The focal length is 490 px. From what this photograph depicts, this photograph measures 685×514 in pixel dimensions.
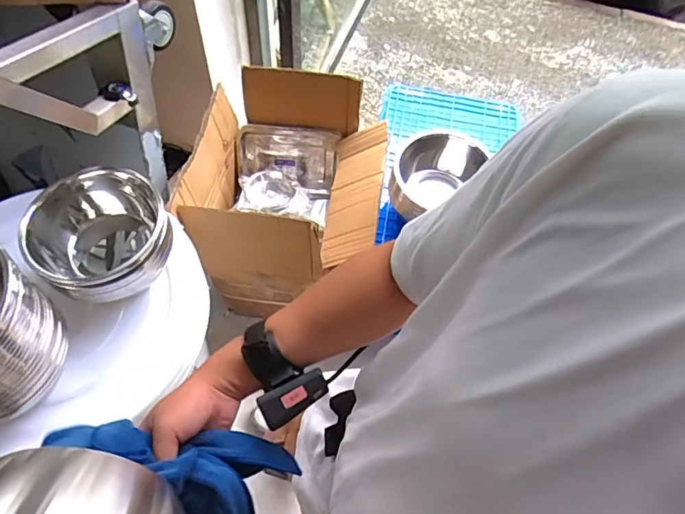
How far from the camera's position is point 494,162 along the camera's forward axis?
12.40 inches

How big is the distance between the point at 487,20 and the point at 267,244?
2.042 m

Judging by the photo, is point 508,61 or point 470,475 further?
point 508,61

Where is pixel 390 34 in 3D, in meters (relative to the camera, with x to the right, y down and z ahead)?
(0.237, -1.093, 2.410)

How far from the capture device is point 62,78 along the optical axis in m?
0.972

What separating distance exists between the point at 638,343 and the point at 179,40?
1.380 meters

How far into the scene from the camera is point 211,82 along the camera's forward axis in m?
1.430

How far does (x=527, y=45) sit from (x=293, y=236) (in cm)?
200.7

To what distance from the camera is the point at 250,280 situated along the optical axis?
1.232 metres

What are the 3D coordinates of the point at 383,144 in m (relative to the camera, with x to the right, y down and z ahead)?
(0.109, -0.295, 1.290)

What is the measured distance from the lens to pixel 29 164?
4.510ft

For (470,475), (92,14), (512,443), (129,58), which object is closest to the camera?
(512,443)

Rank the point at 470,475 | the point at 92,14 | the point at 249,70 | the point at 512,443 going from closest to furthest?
the point at 512,443 < the point at 470,475 < the point at 92,14 < the point at 249,70

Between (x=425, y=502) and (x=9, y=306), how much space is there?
65.5cm

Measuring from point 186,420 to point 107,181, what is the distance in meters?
0.568

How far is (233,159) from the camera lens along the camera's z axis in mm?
1411

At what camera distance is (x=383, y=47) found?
7.728 ft

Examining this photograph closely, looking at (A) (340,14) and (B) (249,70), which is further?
(A) (340,14)

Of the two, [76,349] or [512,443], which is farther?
[76,349]

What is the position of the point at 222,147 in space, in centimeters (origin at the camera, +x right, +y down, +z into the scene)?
(-33.0, -30.0, 134.5)

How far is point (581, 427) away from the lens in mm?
213

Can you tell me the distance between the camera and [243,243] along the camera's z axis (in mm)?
1138

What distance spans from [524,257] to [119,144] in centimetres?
104.7
